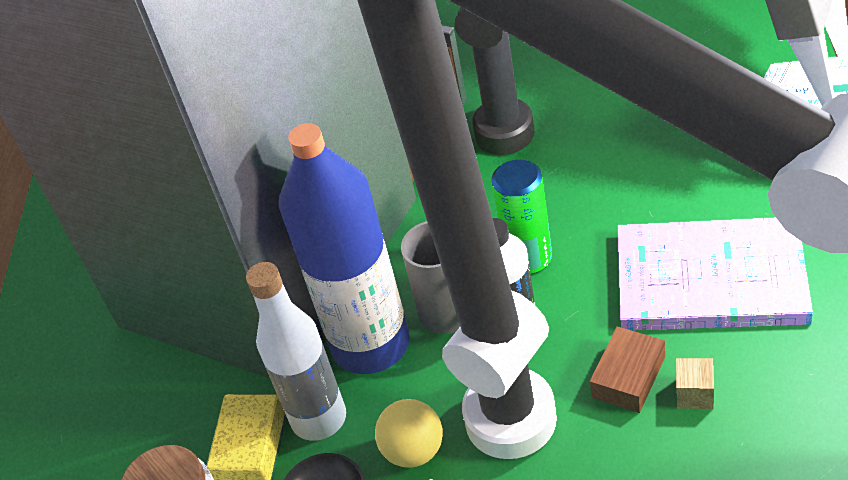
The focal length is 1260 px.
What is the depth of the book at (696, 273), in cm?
130.1
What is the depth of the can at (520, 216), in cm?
137.5
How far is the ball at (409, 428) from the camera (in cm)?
120.4
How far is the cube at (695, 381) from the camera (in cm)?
123.4
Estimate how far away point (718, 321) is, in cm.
130.3
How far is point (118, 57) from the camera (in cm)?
103.7
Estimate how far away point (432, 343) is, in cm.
135.6
